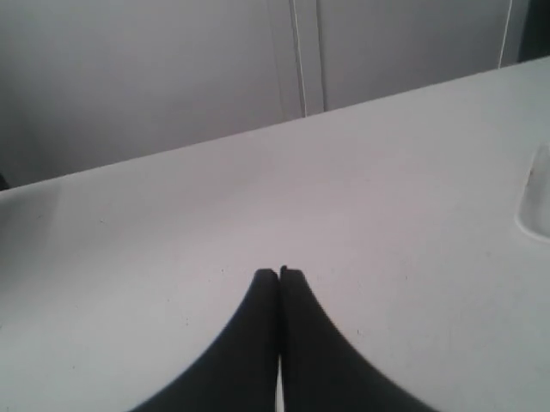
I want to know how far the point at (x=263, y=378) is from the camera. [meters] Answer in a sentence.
It's roughly 0.068 m from the lens.
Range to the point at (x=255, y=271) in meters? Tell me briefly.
0.466 m, roughly.
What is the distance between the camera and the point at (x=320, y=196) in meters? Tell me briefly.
Estimated at 0.555 m.
